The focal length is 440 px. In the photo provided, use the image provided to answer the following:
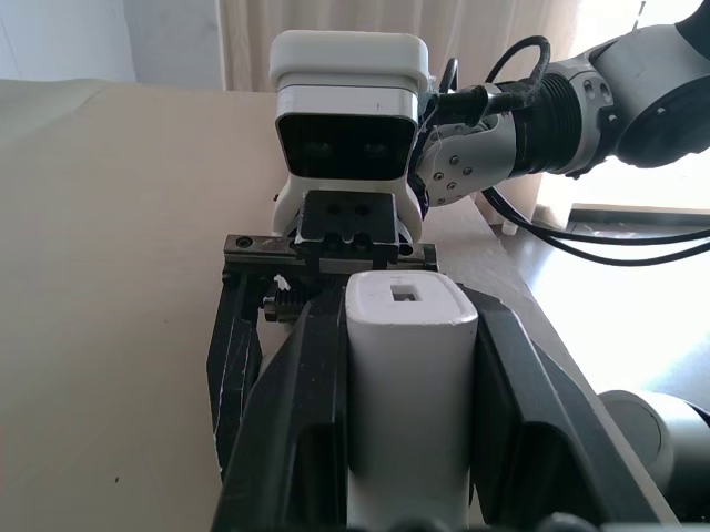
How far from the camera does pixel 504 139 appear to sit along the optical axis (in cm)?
23.9

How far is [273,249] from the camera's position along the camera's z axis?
0.16 meters

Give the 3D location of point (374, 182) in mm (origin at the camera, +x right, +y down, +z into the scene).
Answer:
(7, -32, 164)

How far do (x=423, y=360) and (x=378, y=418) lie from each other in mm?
12

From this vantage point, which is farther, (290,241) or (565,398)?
(290,241)

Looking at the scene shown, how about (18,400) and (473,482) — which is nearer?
(473,482)

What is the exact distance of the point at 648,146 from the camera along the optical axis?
0.801 feet

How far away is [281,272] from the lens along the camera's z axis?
159 mm

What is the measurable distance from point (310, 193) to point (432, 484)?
11.5 cm

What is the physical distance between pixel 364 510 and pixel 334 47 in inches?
4.23

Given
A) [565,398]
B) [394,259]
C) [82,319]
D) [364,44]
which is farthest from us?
[82,319]

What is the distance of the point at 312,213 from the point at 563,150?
16.7 cm

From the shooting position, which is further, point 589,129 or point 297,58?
point 589,129

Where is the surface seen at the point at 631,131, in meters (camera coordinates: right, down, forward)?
(0.152, -0.075, 0.240)

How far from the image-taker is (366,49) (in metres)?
0.11

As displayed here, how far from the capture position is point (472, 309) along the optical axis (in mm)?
74

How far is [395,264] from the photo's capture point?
151mm

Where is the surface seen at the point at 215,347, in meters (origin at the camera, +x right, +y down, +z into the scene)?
(-0.045, 0.026, 0.142)

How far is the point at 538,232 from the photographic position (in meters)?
0.31

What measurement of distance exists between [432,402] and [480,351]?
0.038ft

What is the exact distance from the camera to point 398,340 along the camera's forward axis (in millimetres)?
70

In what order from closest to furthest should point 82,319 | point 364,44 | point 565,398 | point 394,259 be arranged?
point 565,398
point 364,44
point 394,259
point 82,319

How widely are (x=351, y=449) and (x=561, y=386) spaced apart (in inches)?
1.38
